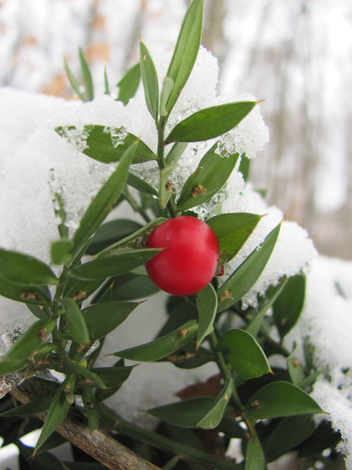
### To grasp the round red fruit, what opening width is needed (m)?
0.012 metres.

